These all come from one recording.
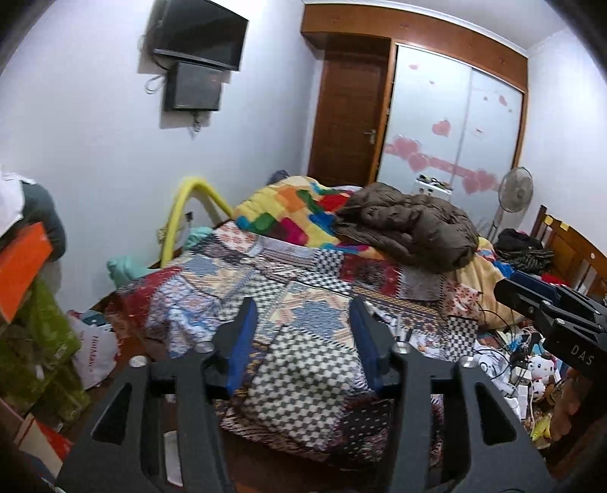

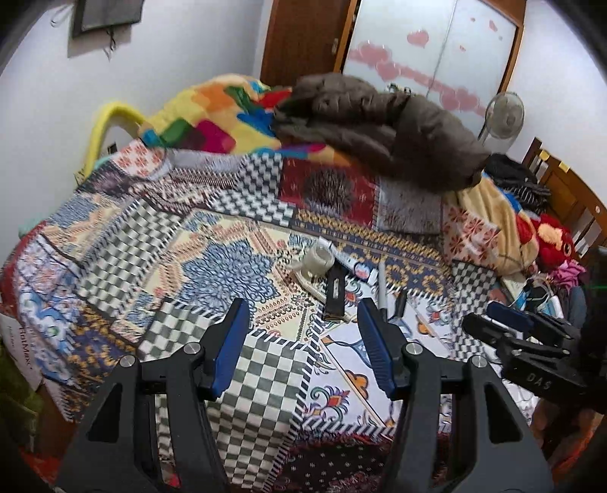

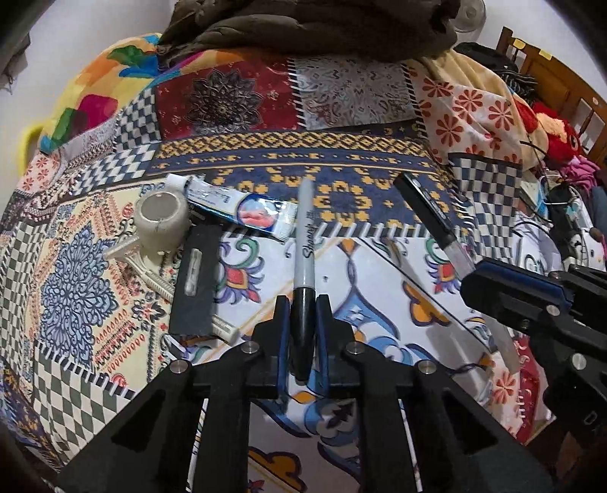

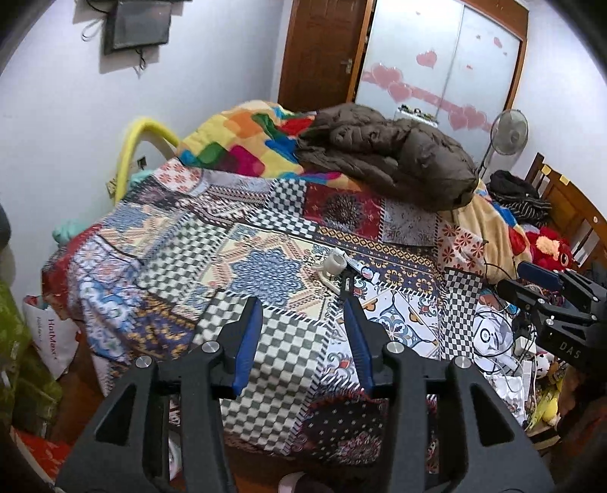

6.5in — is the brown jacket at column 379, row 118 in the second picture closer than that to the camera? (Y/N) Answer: N
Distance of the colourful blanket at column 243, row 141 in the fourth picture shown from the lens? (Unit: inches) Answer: 27.5in
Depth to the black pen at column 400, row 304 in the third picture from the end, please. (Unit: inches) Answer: 11.6in
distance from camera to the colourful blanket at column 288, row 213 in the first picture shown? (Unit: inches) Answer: 37.8in
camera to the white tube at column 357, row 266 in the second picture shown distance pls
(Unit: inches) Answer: 12.9in
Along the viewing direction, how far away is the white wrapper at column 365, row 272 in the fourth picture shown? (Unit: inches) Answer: 16.9in
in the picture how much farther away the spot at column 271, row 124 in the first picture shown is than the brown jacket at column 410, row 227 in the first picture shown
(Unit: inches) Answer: 51.6in
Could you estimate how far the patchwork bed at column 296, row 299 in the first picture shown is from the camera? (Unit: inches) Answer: 23.9in
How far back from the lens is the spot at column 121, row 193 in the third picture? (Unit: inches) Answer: 6.6in
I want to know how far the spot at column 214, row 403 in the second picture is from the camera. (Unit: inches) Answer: 7.3in
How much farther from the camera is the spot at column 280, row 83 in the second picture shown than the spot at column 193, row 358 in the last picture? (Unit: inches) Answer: 86.1in
